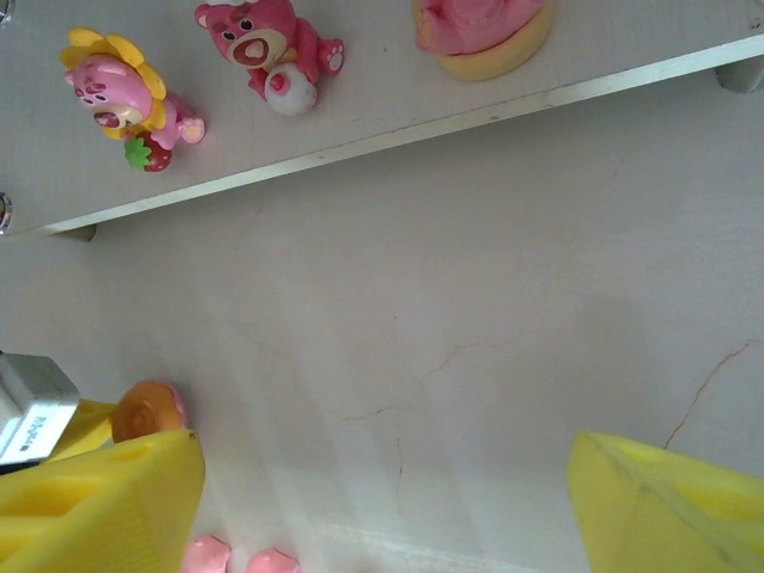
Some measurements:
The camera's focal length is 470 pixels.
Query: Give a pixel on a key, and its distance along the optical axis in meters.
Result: I can't answer that: there isn't a key in the photo.
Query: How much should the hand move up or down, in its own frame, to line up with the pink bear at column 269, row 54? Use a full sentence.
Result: The up/down move of the end effector in its own frame that lines it up with the pink bear at column 269, row 54 is 0.071 meters up.
